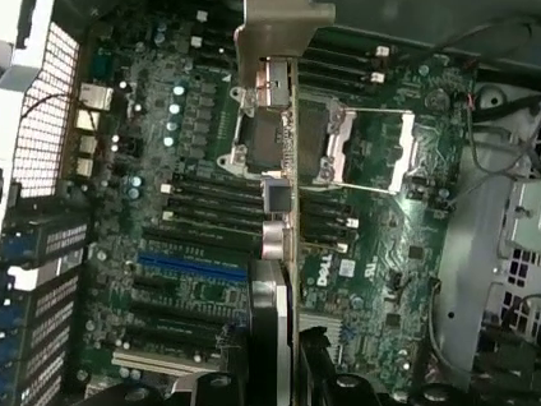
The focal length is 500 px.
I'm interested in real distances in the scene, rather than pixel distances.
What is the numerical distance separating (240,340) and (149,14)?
12.99 inches

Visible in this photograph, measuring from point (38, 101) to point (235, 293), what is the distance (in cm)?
21.2

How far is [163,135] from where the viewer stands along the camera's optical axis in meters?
0.401

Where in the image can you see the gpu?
(273, 341)

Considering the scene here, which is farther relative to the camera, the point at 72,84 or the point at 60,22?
the point at 72,84

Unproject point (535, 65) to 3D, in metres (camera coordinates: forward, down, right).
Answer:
(0.399, -0.108, 0.207)

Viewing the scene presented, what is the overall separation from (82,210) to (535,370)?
34.6 cm

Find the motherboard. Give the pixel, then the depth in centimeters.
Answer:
(157, 137), 40.1 centimeters

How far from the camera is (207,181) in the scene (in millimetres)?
403

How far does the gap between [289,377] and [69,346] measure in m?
0.318

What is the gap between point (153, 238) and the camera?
0.397 metres

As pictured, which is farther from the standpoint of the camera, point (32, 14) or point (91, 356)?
point (91, 356)

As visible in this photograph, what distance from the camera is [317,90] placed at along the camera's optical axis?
1.336ft

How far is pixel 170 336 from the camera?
40.9cm

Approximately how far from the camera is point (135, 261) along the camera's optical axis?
0.405 m

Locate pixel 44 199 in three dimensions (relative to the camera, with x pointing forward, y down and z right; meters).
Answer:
(0.341, -0.002, -0.157)

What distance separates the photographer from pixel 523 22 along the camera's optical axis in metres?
0.316

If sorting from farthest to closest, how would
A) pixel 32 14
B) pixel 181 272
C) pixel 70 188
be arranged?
pixel 181 272, pixel 70 188, pixel 32 14

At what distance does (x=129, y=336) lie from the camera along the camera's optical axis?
1.331ft
